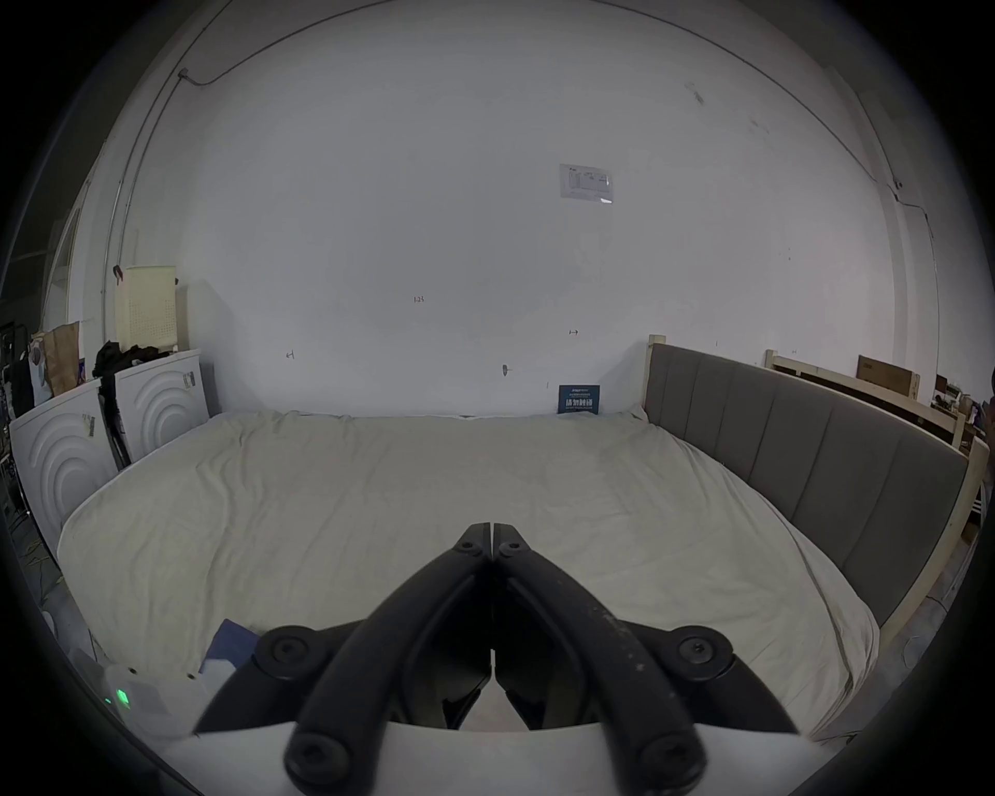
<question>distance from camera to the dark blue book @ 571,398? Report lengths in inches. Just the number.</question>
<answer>46.9</answer>
